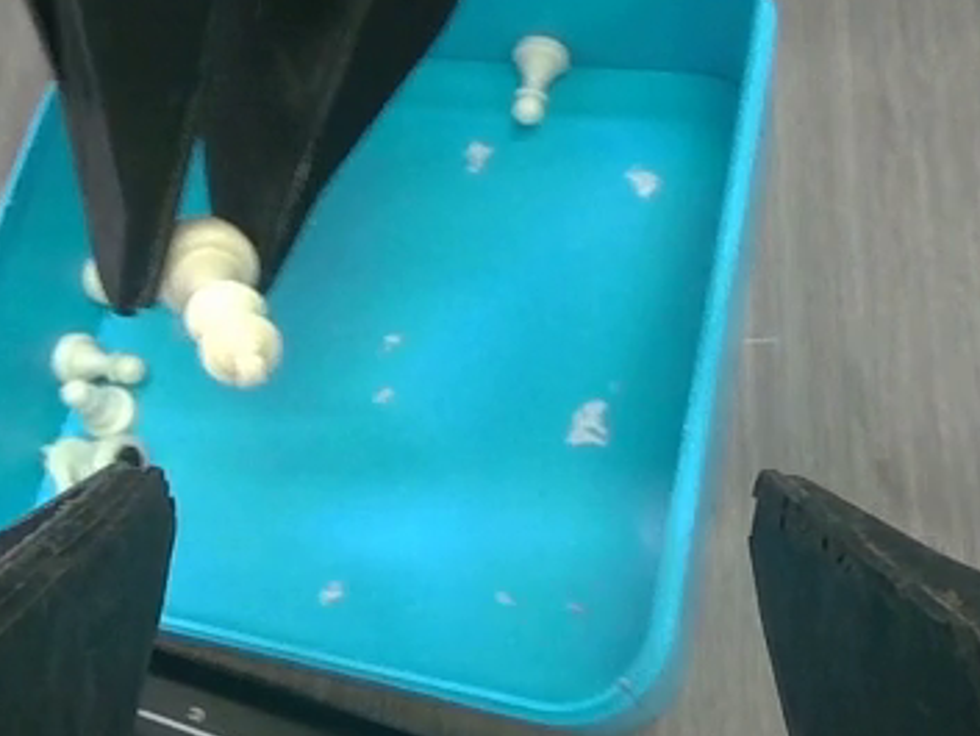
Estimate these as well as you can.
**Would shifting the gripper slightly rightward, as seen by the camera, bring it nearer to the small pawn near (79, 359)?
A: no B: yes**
A

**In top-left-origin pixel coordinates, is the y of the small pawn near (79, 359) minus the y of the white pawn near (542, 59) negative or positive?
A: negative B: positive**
B

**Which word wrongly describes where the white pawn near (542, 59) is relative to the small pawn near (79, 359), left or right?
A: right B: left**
B

